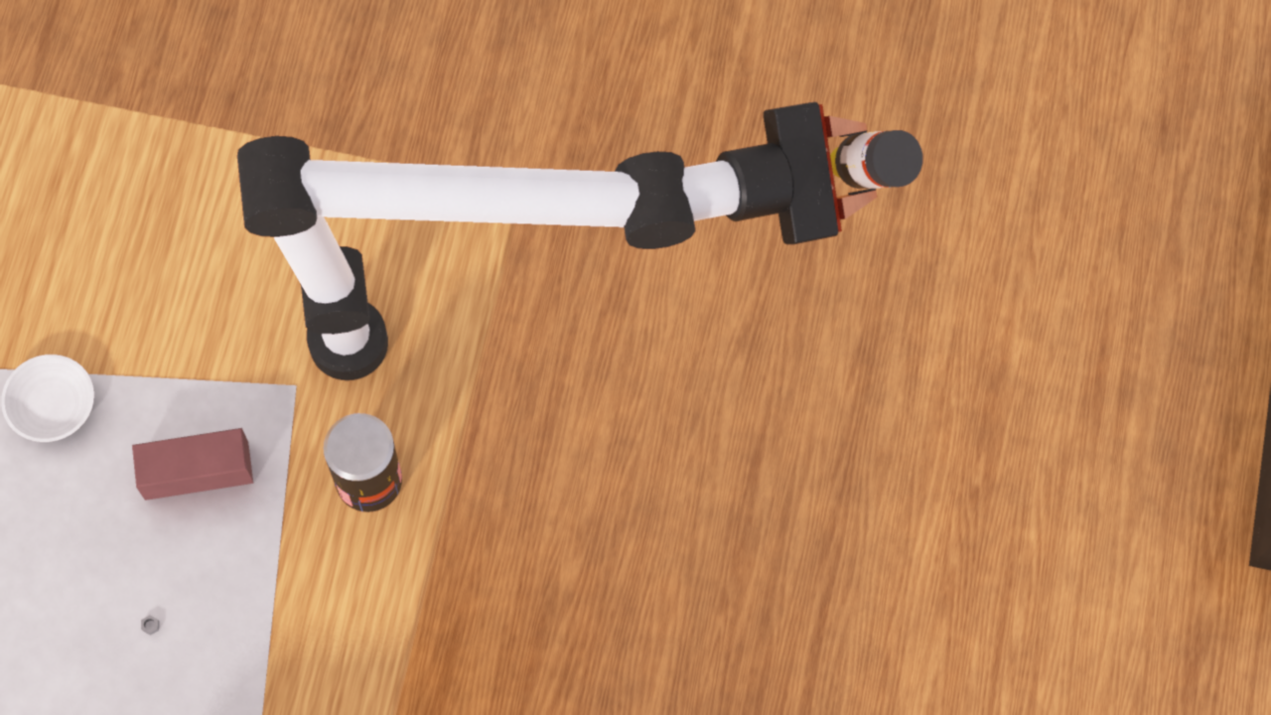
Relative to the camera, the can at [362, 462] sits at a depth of 2.1m.
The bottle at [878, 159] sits 2.0m from the camera.
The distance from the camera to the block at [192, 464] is 2.2m.
